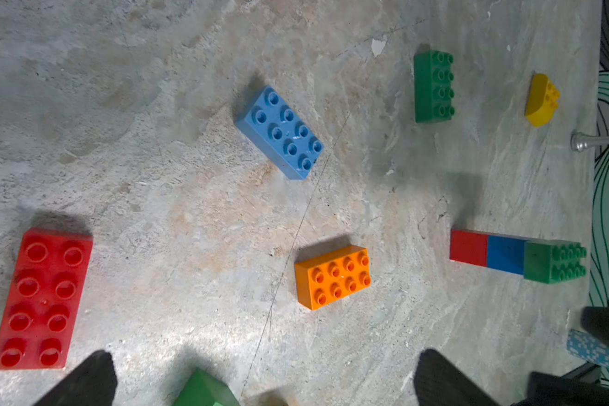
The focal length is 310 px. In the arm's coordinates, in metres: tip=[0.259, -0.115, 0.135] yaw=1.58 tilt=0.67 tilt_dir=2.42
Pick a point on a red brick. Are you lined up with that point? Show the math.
Red brick: at (41, 299)
Going straight down, the gripper lands at: (175, 267)
Offset right in the picture: about -0.072 m
Offset up in the picture: about -0.003 m
Picture right, in the arm's axes = (cos(yaw), sin(yaw)) = (cos(1.58), sin(1.58)) = (-0.009, 1.000)
Picture up, in the arm's axes = (-sin(yaw), cos(yaw)) = (-1.000, -0.009)
Move = offset right * picture right + offset up * picture up = -0.072 * (-0.009, 1.000) + (-0.003) * (-1.000, -0.009) = (0.004, -0.072) m
New position = tip + move = (0.259, -0.115) + (0.004, -0.072) = (0.263, -0.187) m
Length of the move = sqrt(0.004^2 + (-0.072)^2) = 0.072 m
Lined up (within 0.02 m)? 0.072 >= 0.02, so no
